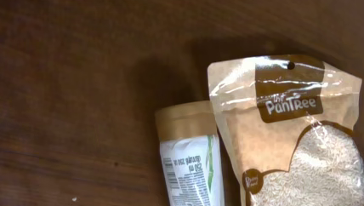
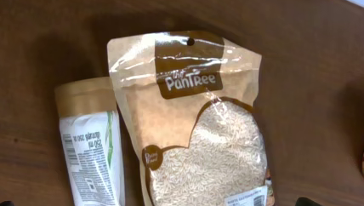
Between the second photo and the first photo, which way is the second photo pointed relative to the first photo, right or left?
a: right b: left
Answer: a
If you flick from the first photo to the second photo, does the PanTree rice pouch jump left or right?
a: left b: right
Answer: a
